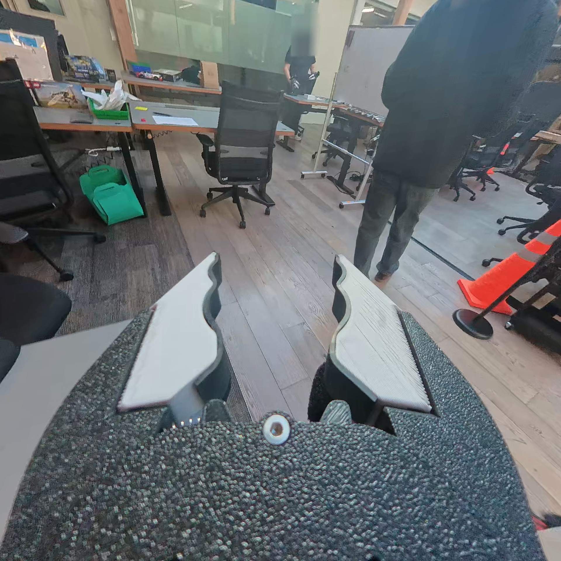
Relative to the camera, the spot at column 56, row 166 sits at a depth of 1.3 m.
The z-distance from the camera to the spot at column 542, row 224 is 1.8 m.
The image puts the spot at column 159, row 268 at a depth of 1.6 m.
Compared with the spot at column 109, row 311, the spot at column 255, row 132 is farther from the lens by 0.5 m.
